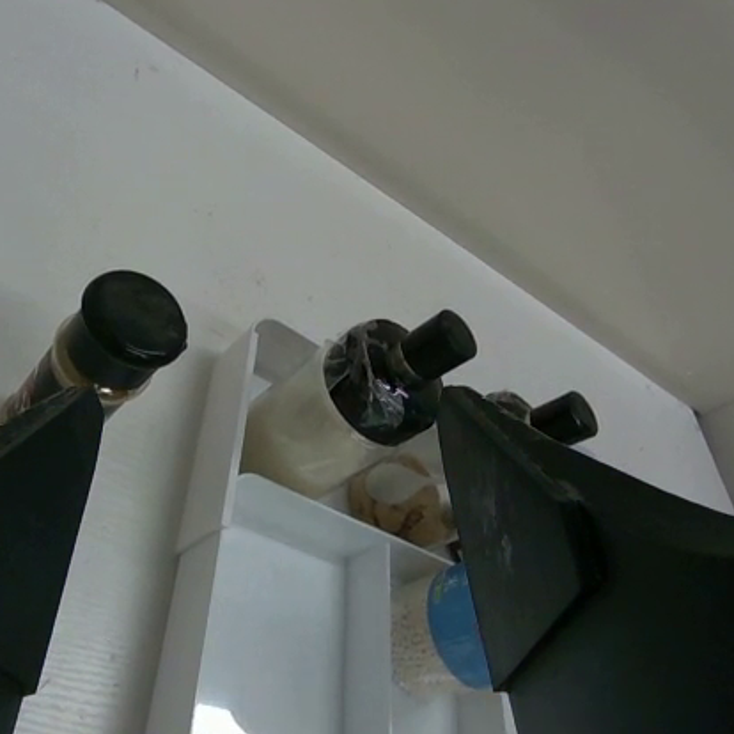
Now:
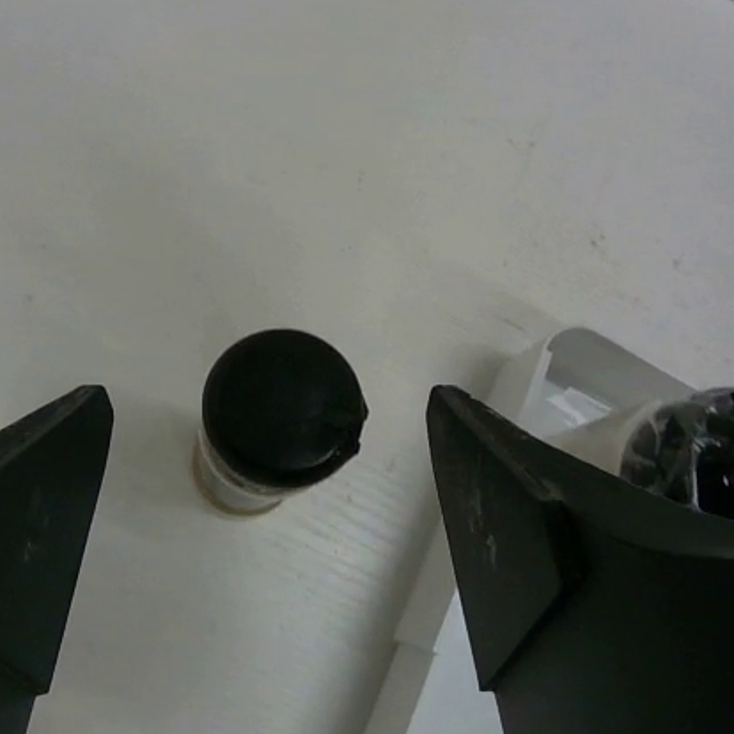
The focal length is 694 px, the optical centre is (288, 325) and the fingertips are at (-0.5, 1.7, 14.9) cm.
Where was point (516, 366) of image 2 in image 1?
[226, 357]
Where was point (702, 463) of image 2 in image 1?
[370, 354]
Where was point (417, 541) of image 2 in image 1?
[178, 472]
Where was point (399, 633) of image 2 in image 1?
[179, 546]
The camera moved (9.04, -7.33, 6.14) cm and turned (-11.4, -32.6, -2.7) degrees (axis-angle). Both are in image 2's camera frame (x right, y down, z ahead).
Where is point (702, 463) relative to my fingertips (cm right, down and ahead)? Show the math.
Same point in image 1: (370, 354)
Lens distortion: small
Without the rotation = (370, 354) rotated by (11.4, 32.6, 2.7) degrees = (865, 216)
Shift in y = 216 − 463 = -247 px
Pixels from centre = 216 − 325 = -109 px
Depth = (focal length × move down − pixels from centre × move ahead) / shift = (694 × (-7.33) − (-109) × 6.14) / (-247) = (-5087.02 − (-669.26)) / (-247) = -4417.76 / (-247) = 17.9 cm
Right of the camera = (x − centre x) × depth / focal length = (702 − 288) × 17.9 / 694 = 10.7 cm
Down from the camera = (y − centre y) × depth / focal length = (463 − 325) × 17.9 / 694 = 3.6 cm
From the fingertips = (right, down, depth) − fingertips = (10.7, 3.6, 17.9) − (-0.5, 1.7, 14.9) = (11.2, 1.9, 3.0) cm
Between the fingers? no
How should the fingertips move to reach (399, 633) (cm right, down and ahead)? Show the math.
Same point in image 1: (179, 546)
Lens distortion: small
Without the rotation = (179, 546) rotated by (11.4, 32.6, 2.7) degrees = (582, 412)
Shift in y = 412 − 633 = -221 px
Pixels from centre = 412 − 325 = 87 px
Depth = (focal length × move down − pixels from centre × move ahead) / shift = (694 × (-7.33) − 87 × 6.14) / (-221) = (-5087.02 − 534.18) / (-221) = -5621.2 / (-221) = 25.4 cm
Right of the camera = (x − centre x) × depth / focal length = (399 − 288) × 25.4 / 694 = 4.1 cm
Down from the camera = (y − centre y) × depth / focal length = (633 − 325) × 25.4 / 694 = 11.3 cm
From the fingertips = (right, down, depth) − fingertips = (4.1, 11.3, 25.4) − (-0.5, 1.7, 14.9) = (4.6, 9.6, 10.5) cm
Between the fingers? no
